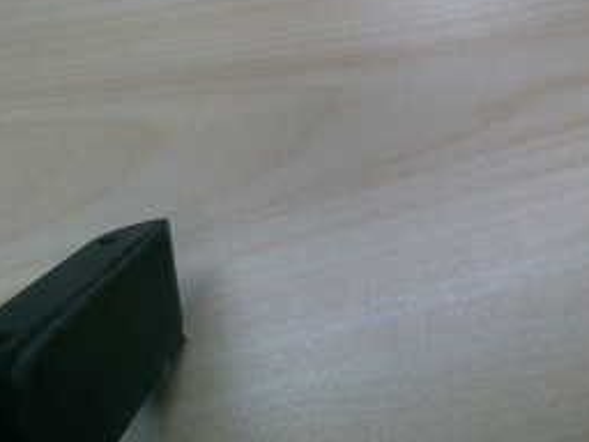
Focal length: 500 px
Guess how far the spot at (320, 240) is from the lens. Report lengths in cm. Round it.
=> I'd estimate 12 cm.
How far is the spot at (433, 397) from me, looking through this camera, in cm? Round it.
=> Roughly 10 cm.
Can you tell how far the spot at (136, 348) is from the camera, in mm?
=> Depth: 80 mm.
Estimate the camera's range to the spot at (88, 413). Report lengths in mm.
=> The spot at (88, 413) sits about 69 mm away.
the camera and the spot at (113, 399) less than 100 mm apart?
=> Yes
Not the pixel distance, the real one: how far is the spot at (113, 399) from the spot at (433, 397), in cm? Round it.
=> About 6 cm, straight-line.
